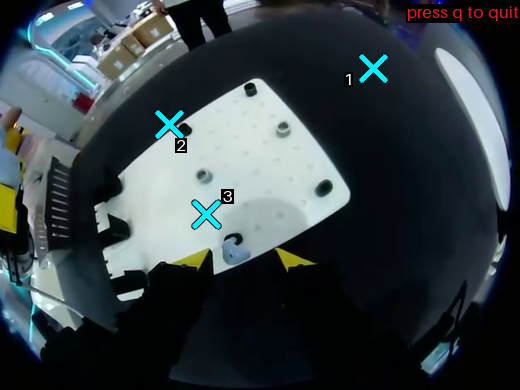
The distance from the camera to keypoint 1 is fourteen centimetres.
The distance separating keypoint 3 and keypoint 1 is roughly twenty-seven centimetres.
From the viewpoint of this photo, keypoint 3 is fourteen centimetres away.
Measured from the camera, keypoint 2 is eighteen centimetres away.
